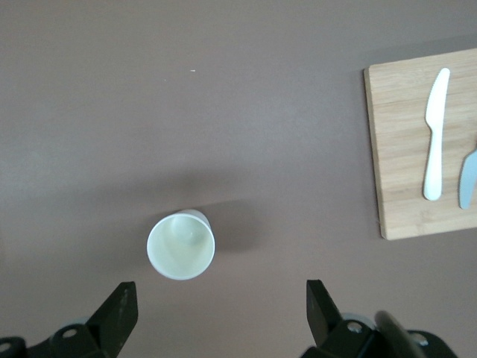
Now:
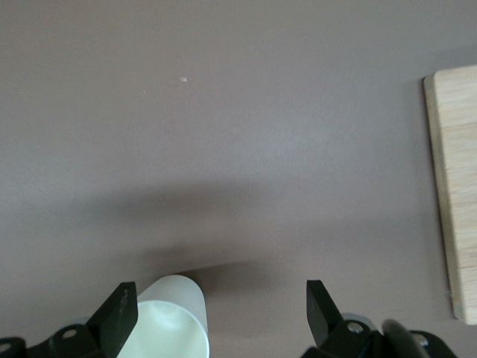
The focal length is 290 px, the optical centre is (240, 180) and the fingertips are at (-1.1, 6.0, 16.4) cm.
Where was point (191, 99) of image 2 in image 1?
[199, 85]
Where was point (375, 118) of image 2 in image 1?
[329, 98]
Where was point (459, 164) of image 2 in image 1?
[385, 130]
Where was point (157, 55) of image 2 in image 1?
[173, 52]
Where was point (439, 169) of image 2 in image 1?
[372, 134]
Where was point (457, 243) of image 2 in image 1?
[382, 185]
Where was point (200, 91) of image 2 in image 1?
[204, 79]
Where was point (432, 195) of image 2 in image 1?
[368, 154]
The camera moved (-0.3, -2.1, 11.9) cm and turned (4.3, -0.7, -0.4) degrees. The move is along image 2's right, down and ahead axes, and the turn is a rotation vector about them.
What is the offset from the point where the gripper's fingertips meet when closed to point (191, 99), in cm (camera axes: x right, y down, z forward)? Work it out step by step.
In image 1: (199, 85)
Lens distortion: small
With the camera's turn undone = (199, 85) rotated by (-4.3, 0.7, 0.4) degrees = (204, 108)
Parallax in x = 204 − 191 = 13 px
Pixels from centre = 204 − 240 = -36 px
Depth = (focal length × move right − pixels from centre × move ahead) ÷ parallax = (290 × (-0.3) − (-36) × 11.9) ÷ 13 = (-87 − (-428.4)) ÷ 13 = 341.4 ÷ 13 = 26.3 cm
Right of the camera = (x − centre x) × depth ÷ focal length = (191 − 240) × 26.3 ÷ 290 = -4.4 cm
Down from the camera = (y − centre y) × depth ÷ focal length = (99 − 180) × 26.3 ÷ 290 = -7.3 cm
Offset = (right, down, depth) − fingertips = (-4.4, -7.3, 26.3) − (-1.1, 6.0, 16.4) = (-3.3, -13.3, 9.9) cm
Between the fingers? no
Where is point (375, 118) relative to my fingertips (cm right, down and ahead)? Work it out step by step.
In image 1: (329, 98)
Lens distortion: small
With the camera's turn undone = (329, 98) rotated by (-4.3, 0.7, 0.4) degrees = (332, 121)
Parallax in x = 332 − 375 = -43 px
Pixels from centre = 332 − 240 = 92 px
Depth = (focal length × move right − pixels from centre × move ahead) ÷ parallax = (290 × (-0.3) − 92 × 11.9) ÷ (-43) = (-87 − 1094.8) ÷ (-43) = -1181.8 ÷ (-43) = 27.5 cm
Right of the camera ≈ 12.9 cm
Down from the camera ≈ -5.9 cm
Offset = (right, down, depth) − fingertips = (12.9, -5.9, 27.5) − (-1.1, 6.0, 16.4) = (14.0, -11.9, 11.1) cm
Between the fingers? no
